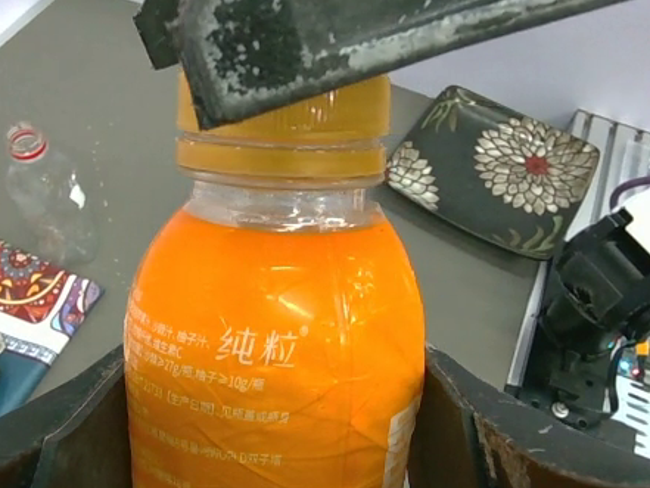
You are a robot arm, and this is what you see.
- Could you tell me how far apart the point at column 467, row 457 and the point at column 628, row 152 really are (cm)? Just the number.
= 71.9
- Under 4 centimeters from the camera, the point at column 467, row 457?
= No
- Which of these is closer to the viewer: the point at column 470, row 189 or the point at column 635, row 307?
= point at column 635, row 307
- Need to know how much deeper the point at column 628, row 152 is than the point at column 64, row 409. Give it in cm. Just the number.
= 61.7
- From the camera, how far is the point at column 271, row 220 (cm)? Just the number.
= 10.0
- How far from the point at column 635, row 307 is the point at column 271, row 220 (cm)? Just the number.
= 40.8
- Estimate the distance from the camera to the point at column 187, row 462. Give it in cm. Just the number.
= 9.6
